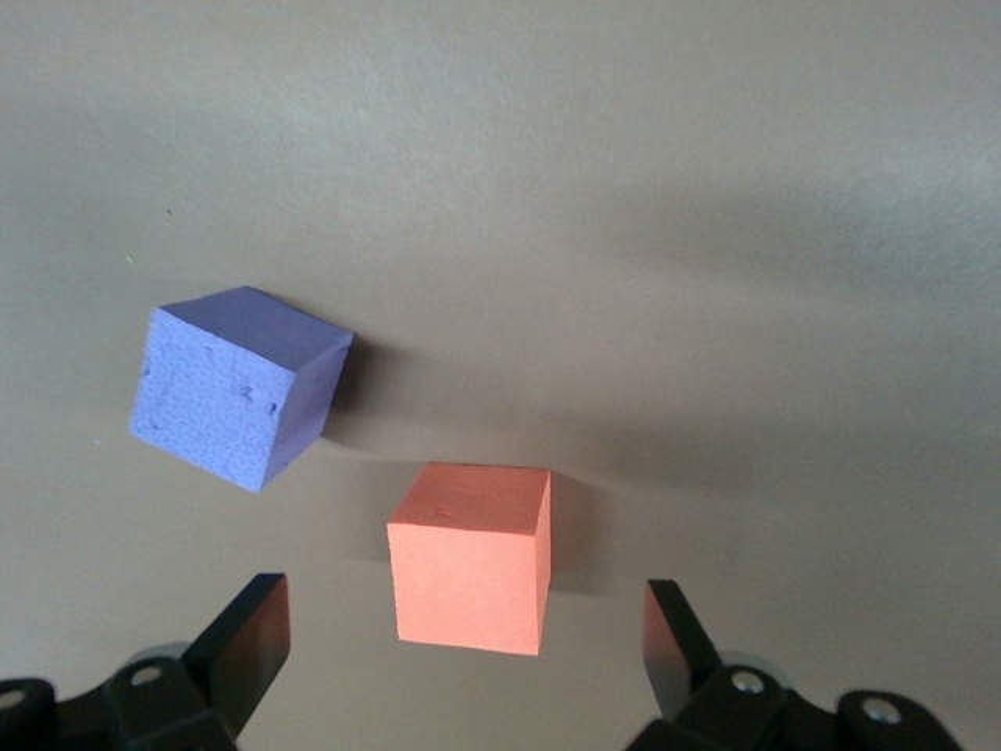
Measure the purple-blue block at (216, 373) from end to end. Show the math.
Real size ~ 8.2 cm
Edges: (147, 342), (322, 422)
Size in pixels = sqrt((322 - 147)**2 + (422 - 342)**2) = 192 px
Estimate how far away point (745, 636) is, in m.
0.30
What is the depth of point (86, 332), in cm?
30.6
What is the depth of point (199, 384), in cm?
23.6
